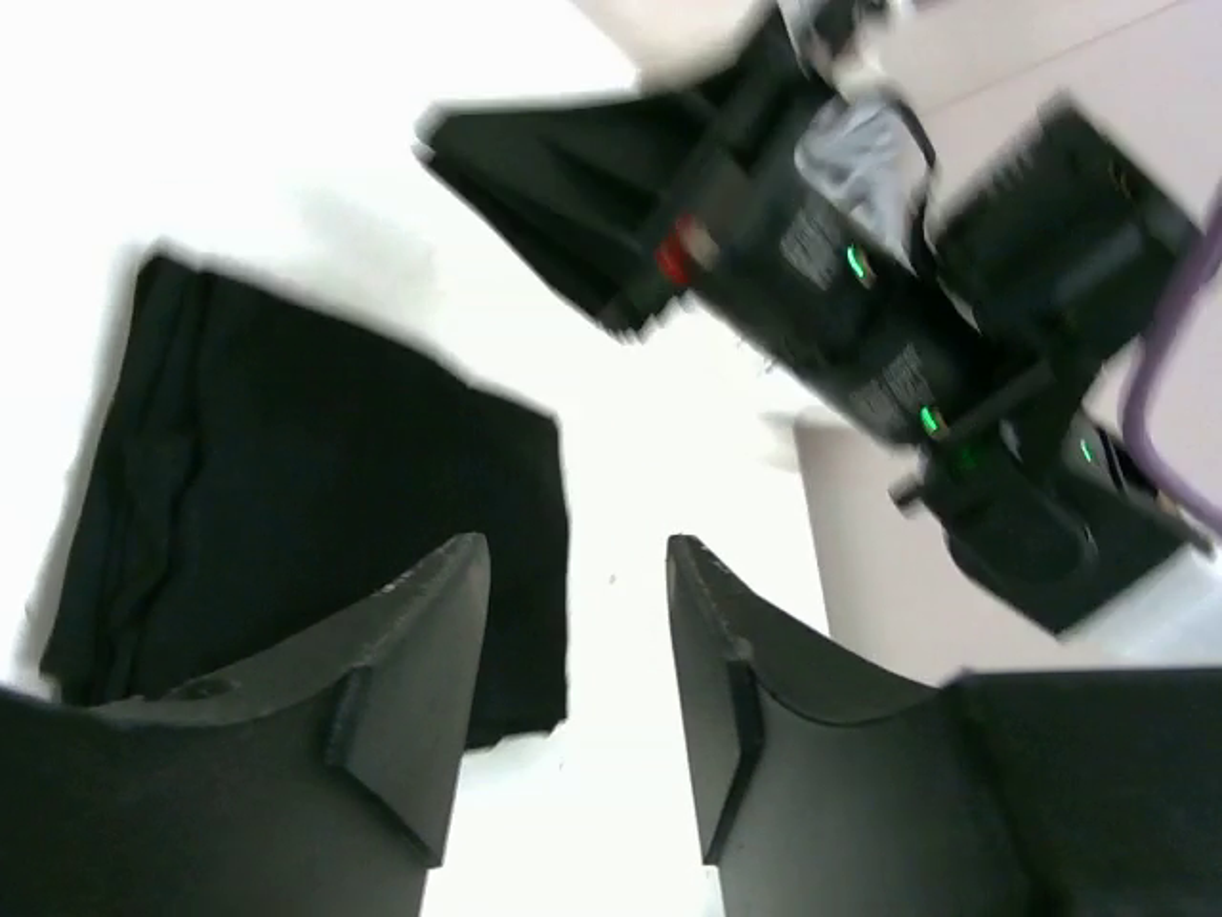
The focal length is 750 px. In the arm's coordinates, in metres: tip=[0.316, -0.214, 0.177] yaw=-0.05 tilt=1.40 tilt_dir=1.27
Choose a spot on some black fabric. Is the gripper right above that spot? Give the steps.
Black fabric: pixel (291, 457)
Going straight down, the gripper lands at: (169, 631)
Error right in the image ≈ 0.031 m
Error up in the image ≈ 0.071 m
Image right, in the arm's axes = (cos(yaw), sin(yaw)) = (cos(-0.05), sin(-0.05)) = (0.999, -0.050)
Image up, in the arm's axes = (-sin(yaw), cos(yaw)) = (0.050, 0.999)
Move = error right × image right + error up × image up = 0.031 × (0.999, -0.050) + 0.071 × (0.050, 0.999) = (0.035, 0.069) m
Target = tip + move = (0.316, -0.214) + (0.035, 0.069) = (0.351, -0.145) m
Distance to move = √(0.035² + 0.069²) = 0.077 m
Lined up (within 0.02 m)? 0.077 ≥ 0.02, so no
